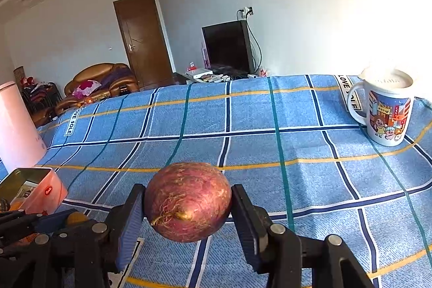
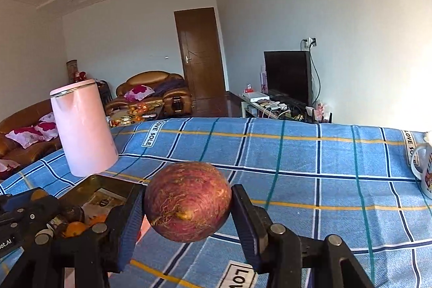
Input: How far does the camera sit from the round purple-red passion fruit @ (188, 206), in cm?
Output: 8.9 cm
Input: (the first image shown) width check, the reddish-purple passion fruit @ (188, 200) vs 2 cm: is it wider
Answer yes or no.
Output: yes
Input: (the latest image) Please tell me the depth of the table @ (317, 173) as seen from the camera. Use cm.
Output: 29.6 cm
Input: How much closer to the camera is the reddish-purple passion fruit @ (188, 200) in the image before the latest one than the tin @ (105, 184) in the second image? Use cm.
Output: 25.9 cm
